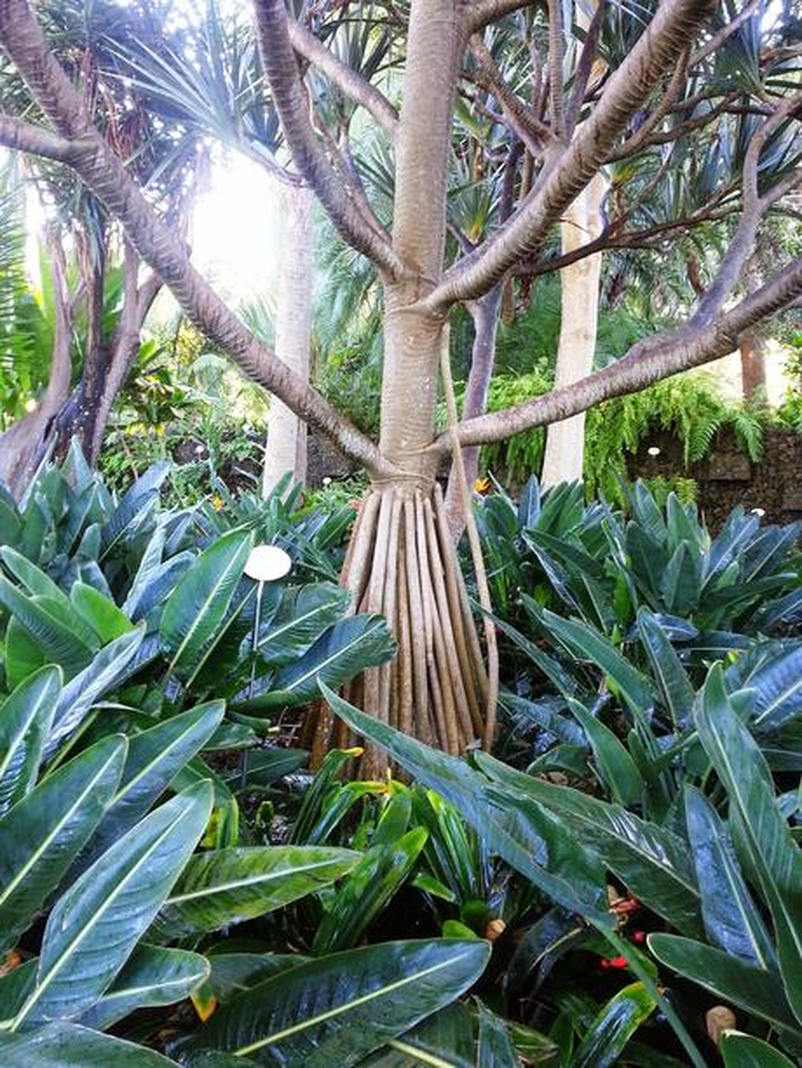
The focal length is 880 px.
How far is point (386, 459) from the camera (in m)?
2.997
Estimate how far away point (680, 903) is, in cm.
191.3
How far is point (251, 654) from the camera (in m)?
2.449
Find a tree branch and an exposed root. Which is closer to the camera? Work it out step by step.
Tree branch: at (344, 77), depth ≈ 325.3 cm
Exposed root: at (419, 626), depth ≈ 287.4 cm
Compare the depths: 287.4 < 325.3
Answer: exposed root
